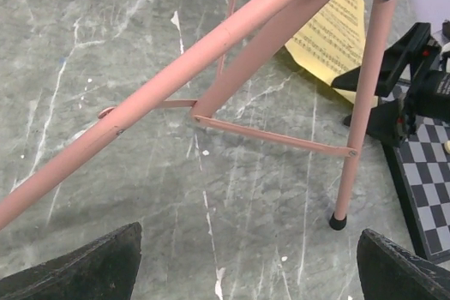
<question>Hey, is the pink metal tripod music stand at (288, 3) within 20 centimetres of your fingertips right now?</question>
<answer>Yes.</answer>
